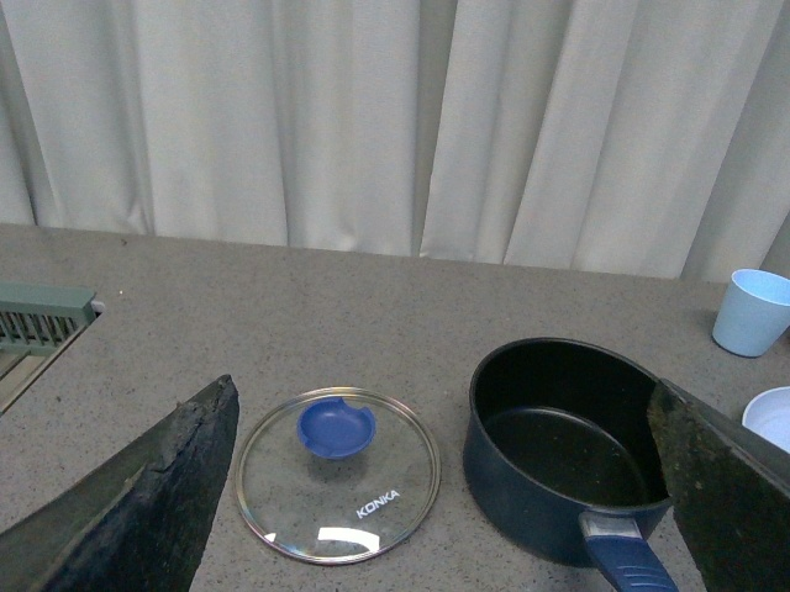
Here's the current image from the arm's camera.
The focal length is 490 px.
Q: Would you need to slide right to line up with the lid seen at [322, 496]? Return a boolean.
A: False
Q: How far does the TCP still need to travel forward to reach the level of the lid seen at [322, 496] in centimetres?
A: Around 18.0cm to go.
